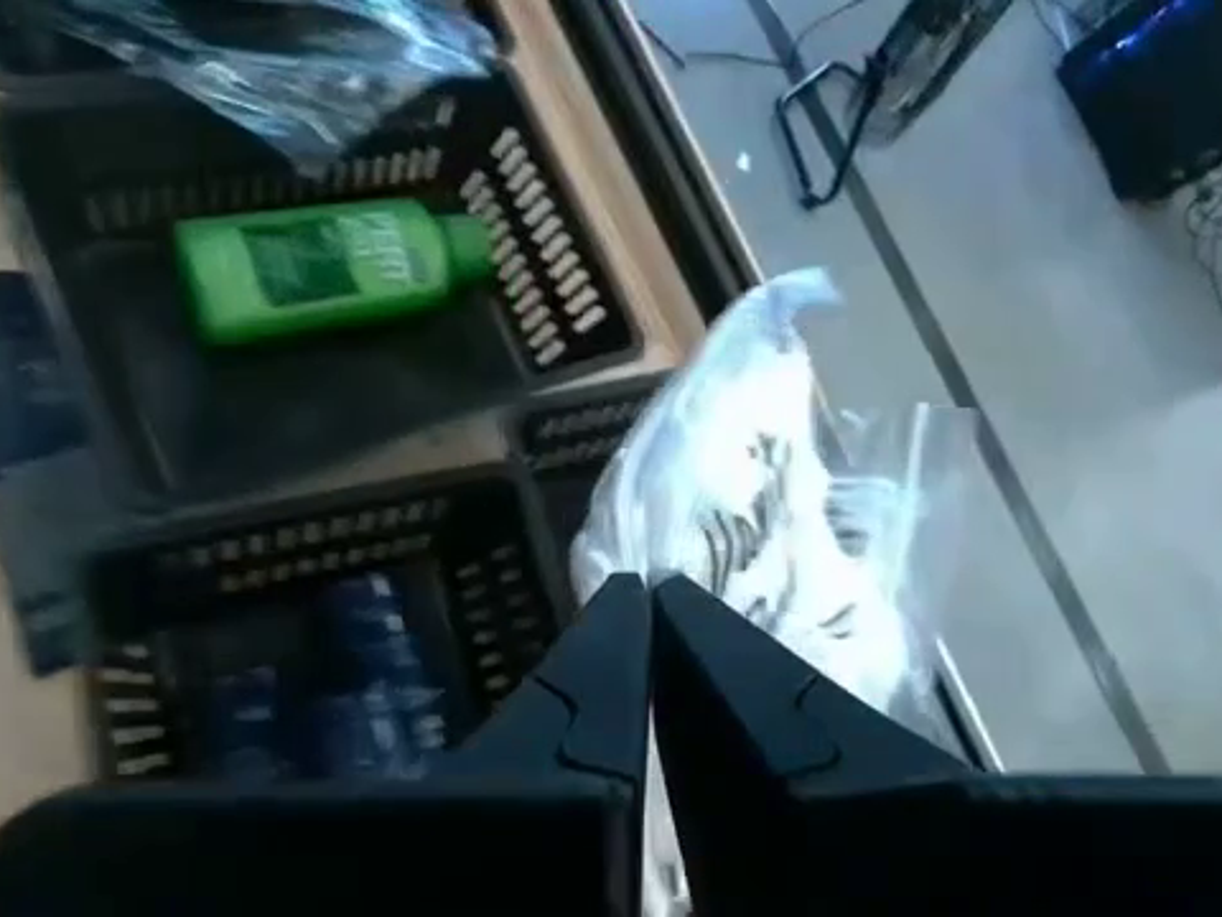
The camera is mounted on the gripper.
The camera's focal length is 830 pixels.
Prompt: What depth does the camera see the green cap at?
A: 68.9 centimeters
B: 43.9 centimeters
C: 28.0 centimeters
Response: C

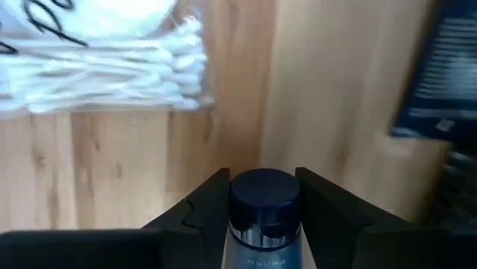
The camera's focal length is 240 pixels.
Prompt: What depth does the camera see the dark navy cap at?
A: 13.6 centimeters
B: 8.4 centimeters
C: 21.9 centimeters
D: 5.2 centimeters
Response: B

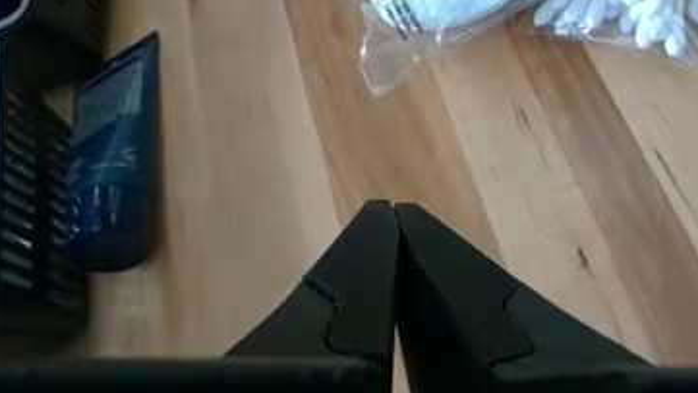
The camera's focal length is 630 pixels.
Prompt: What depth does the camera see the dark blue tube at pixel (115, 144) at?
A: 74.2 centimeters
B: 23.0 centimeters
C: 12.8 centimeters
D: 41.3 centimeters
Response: B

